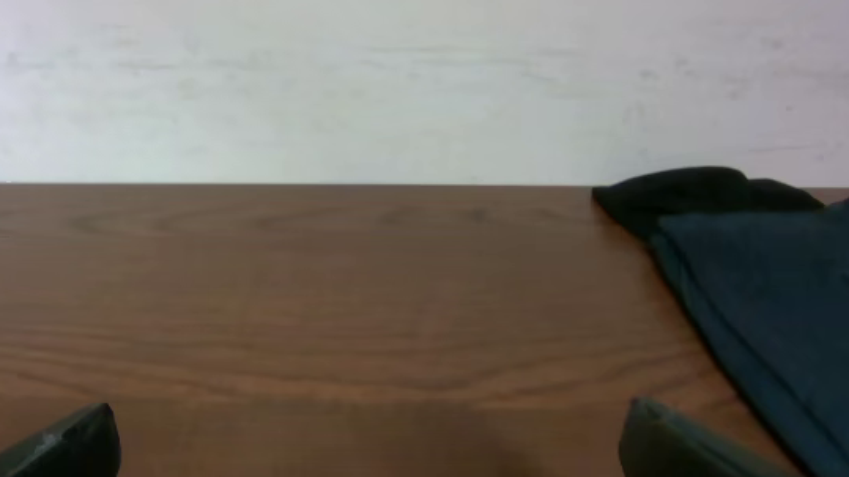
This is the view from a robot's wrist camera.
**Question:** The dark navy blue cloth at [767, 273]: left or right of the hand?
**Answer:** For the dark navy blue cloth at [767, 273], it's right.

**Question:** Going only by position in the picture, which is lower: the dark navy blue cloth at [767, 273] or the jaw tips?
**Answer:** The jaw tips are lower in the picture.

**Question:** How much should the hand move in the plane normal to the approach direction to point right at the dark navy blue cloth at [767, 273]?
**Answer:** The in-plane displacement from the gripper axis to the dark navy blue cloth at [767, 273] amounts to 29.8 cm right and 9.7 cm down.

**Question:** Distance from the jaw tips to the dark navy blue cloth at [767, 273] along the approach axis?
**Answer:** Something like 26.9 cm.

